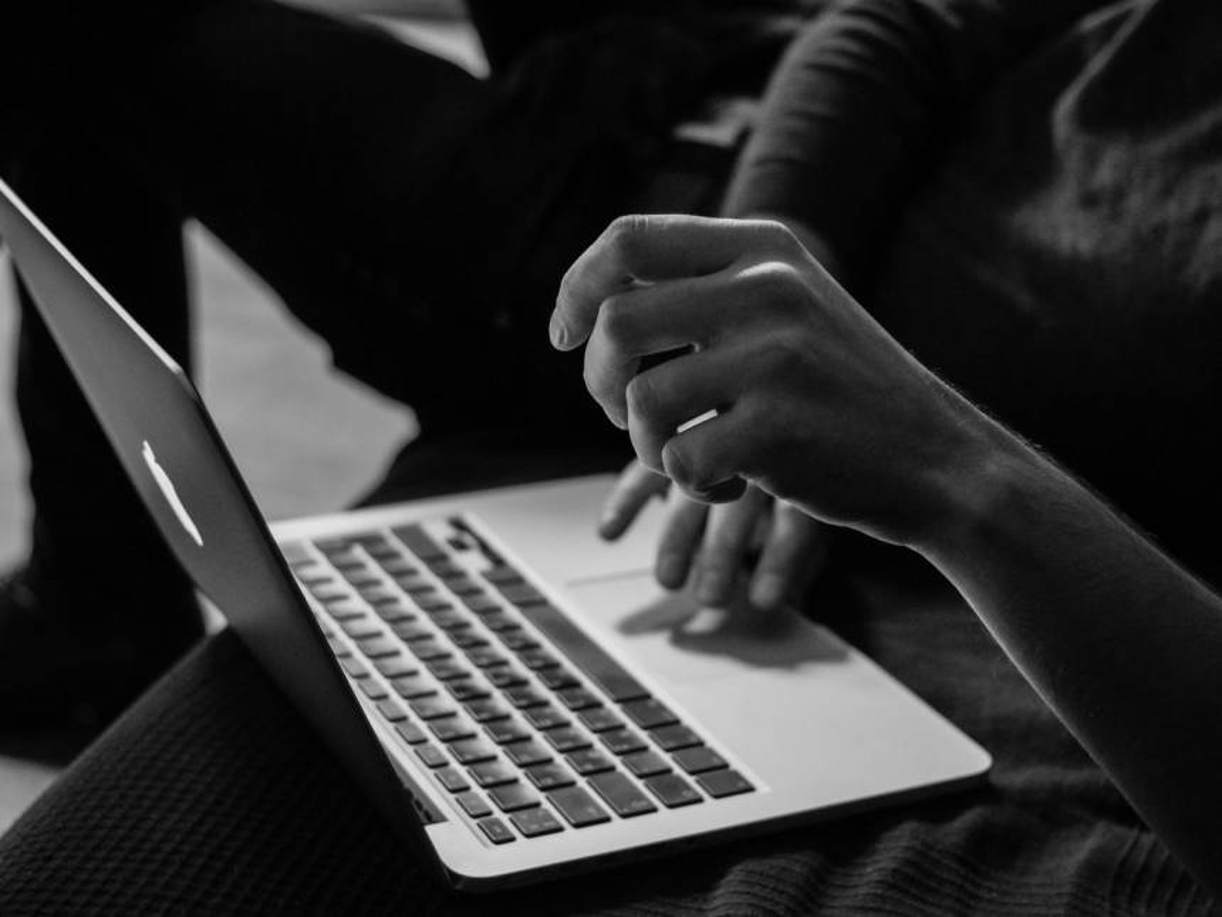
**How far back from the lens is the spacebar key at (584,653)? Tell me briefly.**
It's about 119.8 cm away.

**How far away from the viewer does the laptop keyboard at (499,685) sit? Tell me briefly.**
It's 116.1 cm away.

